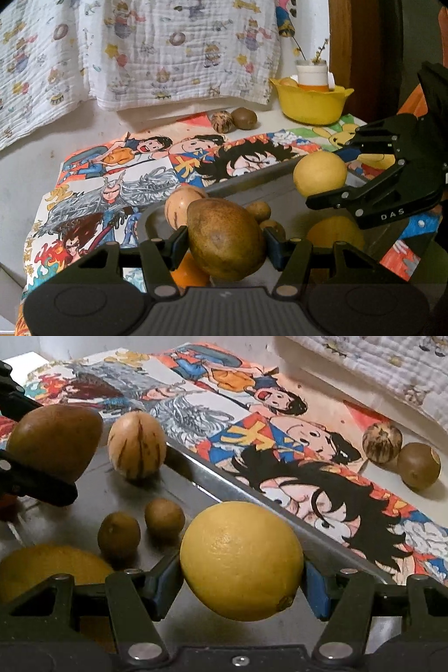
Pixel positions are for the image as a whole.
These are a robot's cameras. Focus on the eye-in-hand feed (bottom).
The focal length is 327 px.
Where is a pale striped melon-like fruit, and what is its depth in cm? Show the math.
Pixel: (136, 451)
Endpoints: (132, 411), (141, 479)
Size in pixels = √((141 - 132)² + (479 - 411)²) = 69 px
True size ≈ 5.4 cm
Depth = focal length × true size / size in pixels = 327 × 5.4 / 69 = 25.6 cm
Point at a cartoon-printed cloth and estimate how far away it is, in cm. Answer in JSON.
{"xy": [281, 440], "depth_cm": 35.8}
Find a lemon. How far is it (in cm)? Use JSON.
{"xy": [242, 561], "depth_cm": 11.6}
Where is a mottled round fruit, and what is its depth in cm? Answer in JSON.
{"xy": [381, 437], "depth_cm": 35.5}
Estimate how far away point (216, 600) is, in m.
0.12
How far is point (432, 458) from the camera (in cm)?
32.5
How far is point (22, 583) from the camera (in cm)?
10.8
